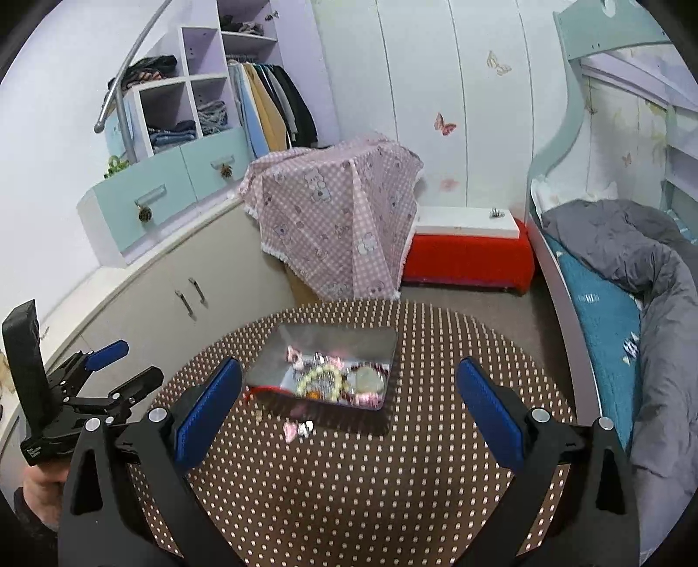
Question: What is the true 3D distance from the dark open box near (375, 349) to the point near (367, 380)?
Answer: 38 millimetres

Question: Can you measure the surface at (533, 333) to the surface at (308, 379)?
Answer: 1225 millimetres

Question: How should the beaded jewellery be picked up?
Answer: Gently, without pulling on the strings

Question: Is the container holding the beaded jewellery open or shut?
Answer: Open

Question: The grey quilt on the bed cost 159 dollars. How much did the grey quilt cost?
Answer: The grey quilt cost 159 dollars.

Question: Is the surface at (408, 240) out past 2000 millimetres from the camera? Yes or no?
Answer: no

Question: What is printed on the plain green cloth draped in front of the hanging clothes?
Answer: The draped cloth is not plain green; it is a pinkish checked cloth with cartoon animal prints.

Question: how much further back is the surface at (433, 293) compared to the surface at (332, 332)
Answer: 1154 millimetres

